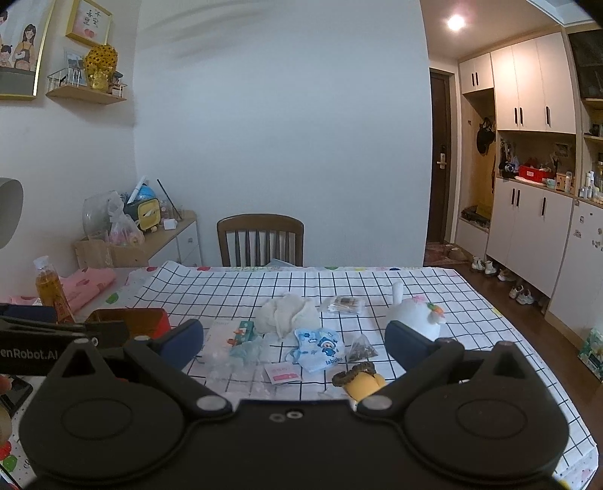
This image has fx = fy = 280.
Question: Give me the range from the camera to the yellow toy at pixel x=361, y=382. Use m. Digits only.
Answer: 0.367

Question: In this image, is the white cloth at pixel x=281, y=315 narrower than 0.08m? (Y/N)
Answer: N

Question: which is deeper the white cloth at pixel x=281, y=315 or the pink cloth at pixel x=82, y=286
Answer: pink cloth

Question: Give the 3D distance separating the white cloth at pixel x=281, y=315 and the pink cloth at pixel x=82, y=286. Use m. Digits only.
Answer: 0.642

